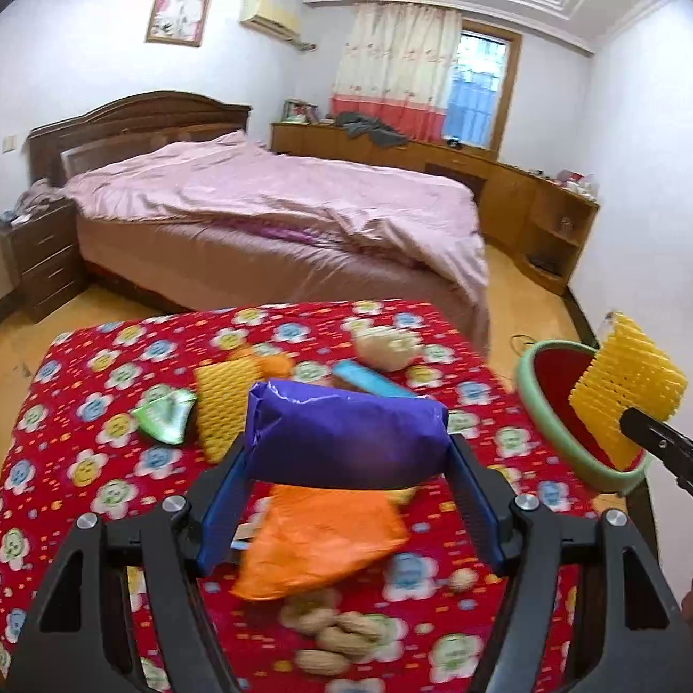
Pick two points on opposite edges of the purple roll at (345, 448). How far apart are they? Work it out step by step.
Real span ≈ 3.3 cm
Opposite edges: (340, 488), (353, 392)
Span in the image = √((353 - 340)² + (488 - 392)²) = 97 px
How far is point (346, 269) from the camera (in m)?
0.873
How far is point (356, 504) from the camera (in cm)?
20.4
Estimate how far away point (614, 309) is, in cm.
137.3
